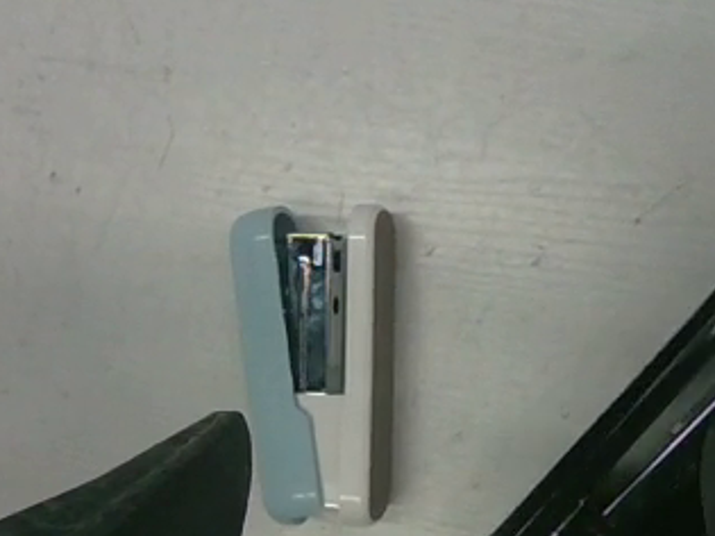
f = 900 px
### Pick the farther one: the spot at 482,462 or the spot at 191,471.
The spot at 482,462 lies farther out.

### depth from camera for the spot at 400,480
The spot at 400,480 sits about 0.308 m away.

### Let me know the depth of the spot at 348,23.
I'd estimate 0.318 m.

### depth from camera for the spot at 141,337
0.336 m.

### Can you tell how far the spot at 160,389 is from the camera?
Roughly 0.333 m.

